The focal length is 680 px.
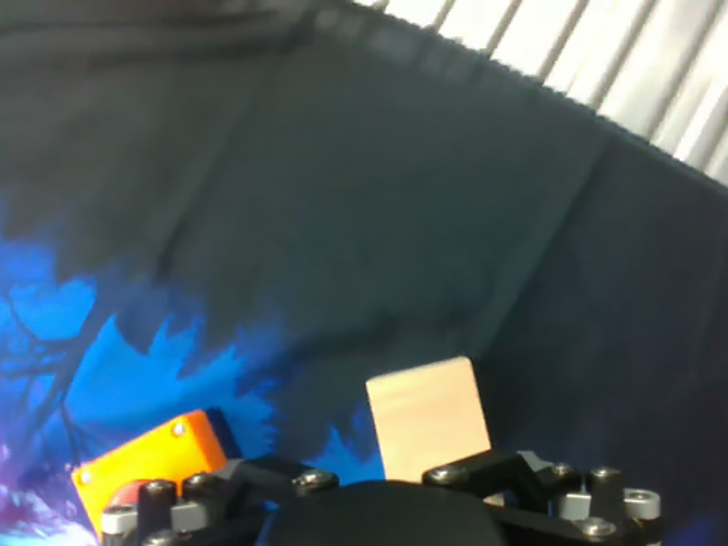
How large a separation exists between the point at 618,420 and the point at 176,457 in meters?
0.267

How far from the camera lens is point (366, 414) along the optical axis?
0.443 m

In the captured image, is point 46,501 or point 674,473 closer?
point 674,473

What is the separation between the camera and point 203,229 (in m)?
0.465

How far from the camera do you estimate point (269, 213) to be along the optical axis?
0.462 m

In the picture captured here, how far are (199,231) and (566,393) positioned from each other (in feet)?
0.863

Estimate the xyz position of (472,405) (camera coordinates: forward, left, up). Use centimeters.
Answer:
(38.1, -6.1, -7.4)

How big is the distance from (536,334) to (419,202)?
11.5cm

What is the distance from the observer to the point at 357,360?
0.447 metres

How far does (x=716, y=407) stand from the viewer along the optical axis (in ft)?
1.389

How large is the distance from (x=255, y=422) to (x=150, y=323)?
0.314ft

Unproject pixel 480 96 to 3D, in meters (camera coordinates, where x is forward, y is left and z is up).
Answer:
(0.456, -0.078, 0.118)

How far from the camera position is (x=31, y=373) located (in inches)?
18.32

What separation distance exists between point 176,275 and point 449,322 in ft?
0.604

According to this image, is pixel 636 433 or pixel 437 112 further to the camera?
pixel 437 112

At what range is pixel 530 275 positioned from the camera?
442 millimetres

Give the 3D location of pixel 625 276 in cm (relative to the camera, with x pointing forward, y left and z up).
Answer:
(43.6, -16.9, -0.2)

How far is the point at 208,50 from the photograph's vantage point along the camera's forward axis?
47.5 cm

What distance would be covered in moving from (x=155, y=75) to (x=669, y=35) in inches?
13.74

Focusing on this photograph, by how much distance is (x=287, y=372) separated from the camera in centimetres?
45.0
